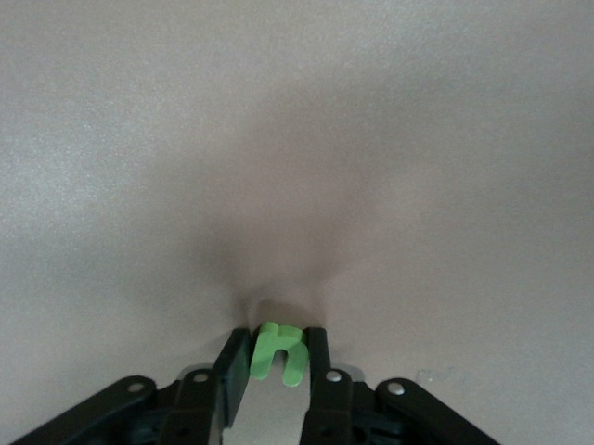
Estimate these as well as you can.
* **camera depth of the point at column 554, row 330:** 16 cm
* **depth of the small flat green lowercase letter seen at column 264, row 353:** 15 cm
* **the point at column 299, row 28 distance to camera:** 12 cm
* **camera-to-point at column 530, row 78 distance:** 13 cm
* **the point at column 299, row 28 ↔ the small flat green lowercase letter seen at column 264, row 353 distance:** 12 cm
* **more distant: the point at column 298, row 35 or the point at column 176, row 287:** the point at column 176, row 287
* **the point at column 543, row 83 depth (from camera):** 13 cm
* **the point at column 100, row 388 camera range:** 16 cm
